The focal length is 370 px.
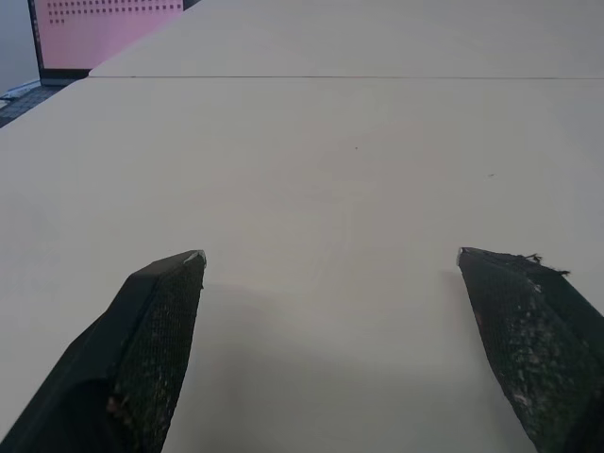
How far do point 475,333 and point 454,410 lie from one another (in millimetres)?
22

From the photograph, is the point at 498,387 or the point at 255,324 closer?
the point at 498,387

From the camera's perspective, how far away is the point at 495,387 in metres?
0.086

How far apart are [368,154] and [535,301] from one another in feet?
0.385

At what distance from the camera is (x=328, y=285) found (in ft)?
0.389

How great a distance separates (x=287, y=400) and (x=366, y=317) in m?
0.032

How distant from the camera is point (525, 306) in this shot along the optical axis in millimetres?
72

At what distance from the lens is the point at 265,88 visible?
0.246 metres

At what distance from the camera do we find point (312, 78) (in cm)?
24.7

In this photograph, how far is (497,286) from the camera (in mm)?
82

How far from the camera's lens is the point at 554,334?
64mm

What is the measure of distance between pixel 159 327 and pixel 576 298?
0.077 metres

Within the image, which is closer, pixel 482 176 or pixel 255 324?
pixel 255 324

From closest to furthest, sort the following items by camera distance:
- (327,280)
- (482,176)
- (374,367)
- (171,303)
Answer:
(171,303) → (374,367) → (327,280) → (482,176)

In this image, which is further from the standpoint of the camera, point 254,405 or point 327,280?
point 327,280

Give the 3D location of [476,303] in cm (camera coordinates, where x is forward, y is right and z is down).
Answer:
(9.0, 4.3, 1.9)

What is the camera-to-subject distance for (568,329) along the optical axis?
0.061 metres

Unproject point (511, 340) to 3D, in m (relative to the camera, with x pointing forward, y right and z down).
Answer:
(0.076, 0.043, 0.023)

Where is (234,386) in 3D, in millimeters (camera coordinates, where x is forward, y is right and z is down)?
(95, -17, 41)

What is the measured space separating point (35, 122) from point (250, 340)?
0.248 metres

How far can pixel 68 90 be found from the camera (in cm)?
29.7

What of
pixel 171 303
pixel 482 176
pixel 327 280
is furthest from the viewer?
pixel 482 176

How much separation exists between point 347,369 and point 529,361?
0.044 metres
